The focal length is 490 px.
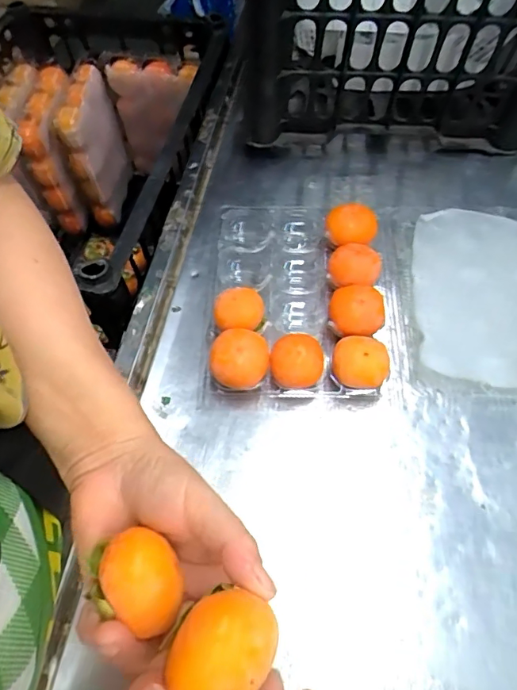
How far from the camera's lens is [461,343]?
46.3 centimetres

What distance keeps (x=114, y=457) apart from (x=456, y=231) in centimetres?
41.8

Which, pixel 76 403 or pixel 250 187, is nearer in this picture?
pixel 76 403

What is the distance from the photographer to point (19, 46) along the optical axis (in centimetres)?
71.4

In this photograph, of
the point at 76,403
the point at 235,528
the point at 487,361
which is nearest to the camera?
the point at 235,528

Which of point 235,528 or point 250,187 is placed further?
point 250,187

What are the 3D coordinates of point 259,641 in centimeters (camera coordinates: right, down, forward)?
(0.0, 11.7, 19.6)

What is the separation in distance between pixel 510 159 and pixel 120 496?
0.581m

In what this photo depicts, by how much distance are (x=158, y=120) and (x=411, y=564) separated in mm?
680

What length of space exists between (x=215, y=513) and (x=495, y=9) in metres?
0.572

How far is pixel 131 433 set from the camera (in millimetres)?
270

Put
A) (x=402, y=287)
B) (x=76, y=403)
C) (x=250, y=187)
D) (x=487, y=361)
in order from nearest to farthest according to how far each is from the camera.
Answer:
(x=76, y=403)
(x=487, y=361)
(x=402, y=287)
(x=250, y=187)

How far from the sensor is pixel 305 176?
58.4cm

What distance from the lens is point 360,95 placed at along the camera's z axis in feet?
2.022

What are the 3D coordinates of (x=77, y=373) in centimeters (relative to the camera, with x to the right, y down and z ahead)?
(-10.1, 1.6, 27.4)

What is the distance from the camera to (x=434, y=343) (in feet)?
1.497

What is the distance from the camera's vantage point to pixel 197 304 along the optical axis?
19.71 inches

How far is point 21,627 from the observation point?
260 mm

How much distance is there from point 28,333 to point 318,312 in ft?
0.940

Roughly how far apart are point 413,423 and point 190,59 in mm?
582

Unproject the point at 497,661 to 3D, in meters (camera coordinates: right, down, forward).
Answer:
(0.168, 0.222, 0.346)

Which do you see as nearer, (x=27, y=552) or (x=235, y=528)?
(x=235, y=528)

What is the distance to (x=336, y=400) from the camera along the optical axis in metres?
0.446
